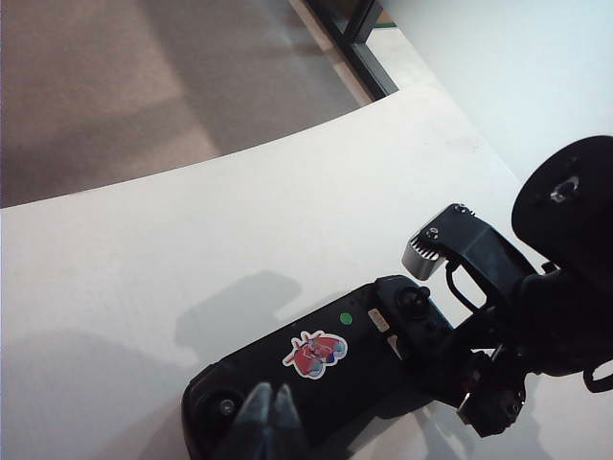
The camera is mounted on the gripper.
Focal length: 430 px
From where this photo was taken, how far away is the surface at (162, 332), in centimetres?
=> 31.5 centimetres
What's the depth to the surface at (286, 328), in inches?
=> 12.6 inches
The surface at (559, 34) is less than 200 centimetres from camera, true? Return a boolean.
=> True
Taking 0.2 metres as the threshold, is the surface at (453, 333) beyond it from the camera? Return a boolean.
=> True
